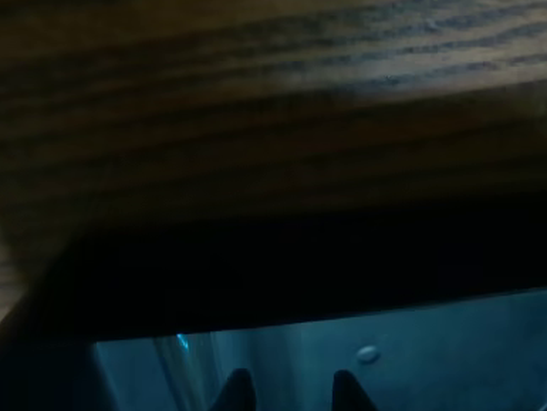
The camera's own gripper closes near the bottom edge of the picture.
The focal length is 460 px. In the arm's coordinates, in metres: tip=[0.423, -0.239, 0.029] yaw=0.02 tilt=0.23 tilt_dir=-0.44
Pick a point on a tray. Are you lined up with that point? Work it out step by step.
Tray: at (470, 354)
Going straight down, the gripper lands at: (270, 285)
Gap right in the image ≈ 0.069 m
Gap up in the image ≈ -0.038 m
Image right, in the arm's axes = (cos(yaw), sin(yaw)) = (cos(0.02), sin(0.02)) = (1.000, 0.020)
Image up, in the arm's axes = (-sin(yaw), cos(yaw)) = (-0.020, 1.000)
Move = gap right × image right + gap up × image up = 0.069 × (1.000, 0.020) + (-0.038) × (-0.020, 1.000) = (0.070, -0.037) m
Target = tip + move = (0.423, -0.239) + (0.070, -0.037) = (0.493, -0.276) m
Distance to move = √(0.070² + (-0.037)²) = 0.079 m
Lined up (within 0.02 m)? 0.079 ≥ 0.02, so no
